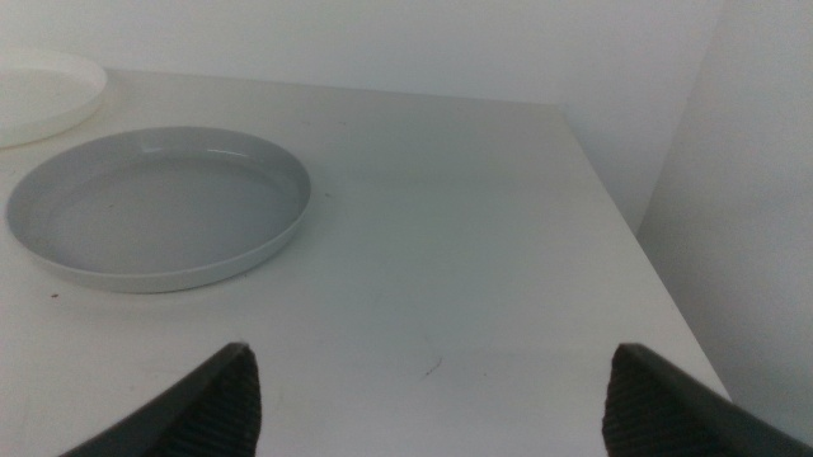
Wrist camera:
In this image, the depth of the grey bowl near x=159, y=220 is roughly 38.8 cm.
In the photo, the grey bowl near x=159, y=220 is found to the left of the gripper.
